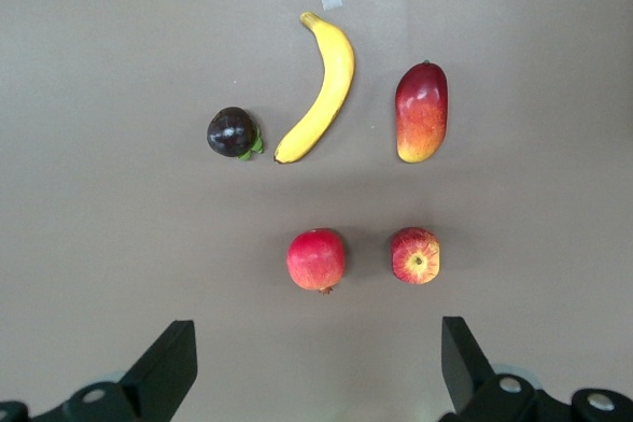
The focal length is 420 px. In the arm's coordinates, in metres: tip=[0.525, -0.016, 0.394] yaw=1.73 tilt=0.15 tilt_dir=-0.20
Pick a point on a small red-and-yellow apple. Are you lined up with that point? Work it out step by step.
Small red-and-yellow apple: at (415, 247)
Where the gripper would land: (355, 150)
Gap right in the picture ≈ 0.075 m
Gap up in the picture ≈ -0.114 m
Picture right, in the arm's axes = (cos(yaw), sin(yaw)) = (cos(1.73), sin(1.73)) = (-0.159, 0.987)
Picture up, in the arm's axes = (-sin(yaw), cos(yaw)) = (-0.987, -0.159)
Move = gap right * picture right + gap up * picture up = 0.075 * (-0.159, 0.987) + (-0.114) * (-0.987, -0.159) = (0.101, 0.092) m
New position = tip + move = (0.525, -0.016) + (0.101, 0.092) = (0.626, 0.076) m
Length of the move = sqrt(0.101^2 + 0.092^2) = 0.137 m
Lined up (within 0.02 m)? 0.137 >= 0.02, so no
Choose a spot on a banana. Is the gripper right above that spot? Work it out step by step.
Banana: at (336, 50)
Where the gripper would land: (355, 150)
Gap right in the picture ≈ -0.020 m
Gap up in the picture ≈ 0.127 m
Picture right, in the arm's axes = (cos(yaw), sin(yaw)) = (cos(1.73), sin(1.73)) = (-0.159, 0.987)
Picture up, in the arm's axes = (-sin(yaw), cos(yaw)) = (-0.987, -0.159)
Move = gap right * picture right + gap up * picture up = -0.020 * (-0.159, 0.987) + 0.127 * (-0.987, -0.159) = (-0.122, -0.040) m
New position = tip + move = (0.525, -0.016) + (-0.122, -0.040) = (0.403, -0.056) m
Length of the move = sqrt((-0.122)^2 + (-0.040)^2) = 0.128 m
Lined up (within 0.02 m)? 0.128 >= 0.02, so no
